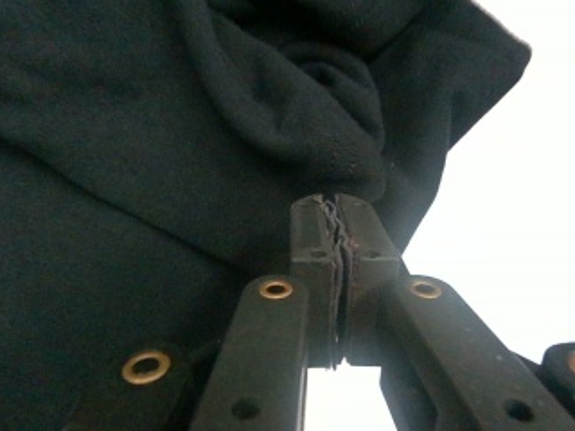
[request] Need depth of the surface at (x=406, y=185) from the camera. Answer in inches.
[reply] 4.7in.
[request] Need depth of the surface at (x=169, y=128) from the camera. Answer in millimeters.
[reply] 118mm.
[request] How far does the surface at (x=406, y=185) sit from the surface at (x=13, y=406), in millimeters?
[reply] 119mm.
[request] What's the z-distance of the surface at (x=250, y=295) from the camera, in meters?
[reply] 0.071m.
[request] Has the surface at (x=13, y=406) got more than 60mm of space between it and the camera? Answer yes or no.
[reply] Yes.
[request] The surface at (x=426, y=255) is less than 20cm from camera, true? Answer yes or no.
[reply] Yes.
